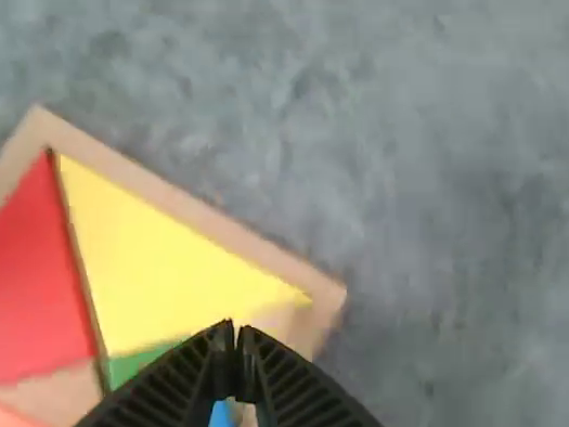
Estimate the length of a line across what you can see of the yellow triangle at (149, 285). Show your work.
Actual size ≈ 4.9 cm
Edges: (108, 358), (185, 225)
Size in pixels = √((185 - 108)² + (358 - 225)²) = 154 px
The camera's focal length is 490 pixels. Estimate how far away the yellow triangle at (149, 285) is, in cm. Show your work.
Distance = focal length · actual size / size in pixels = 490 · 4.9 / 154 = 15.6 cm
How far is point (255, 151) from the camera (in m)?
0.177
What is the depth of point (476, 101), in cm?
18.9
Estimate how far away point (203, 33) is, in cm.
17.8
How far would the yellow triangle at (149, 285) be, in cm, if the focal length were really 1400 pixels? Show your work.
Distance = focal length · actual size / size in pixels = 1400 · 4.9 / 154 = 44.5 cm
